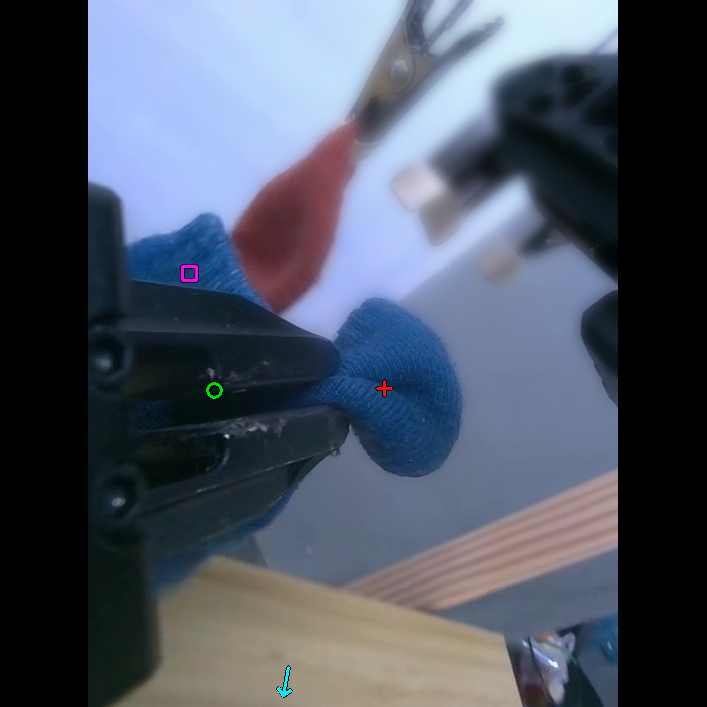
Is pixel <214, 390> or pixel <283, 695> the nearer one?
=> Pixel <214, 390>
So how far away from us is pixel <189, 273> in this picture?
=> 9.9 centimetres
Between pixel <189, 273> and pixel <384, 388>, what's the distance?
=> 4.9 centimetres
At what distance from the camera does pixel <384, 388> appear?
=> 10.3 centimetres
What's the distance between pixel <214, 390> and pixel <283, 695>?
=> 22.5 centimetres
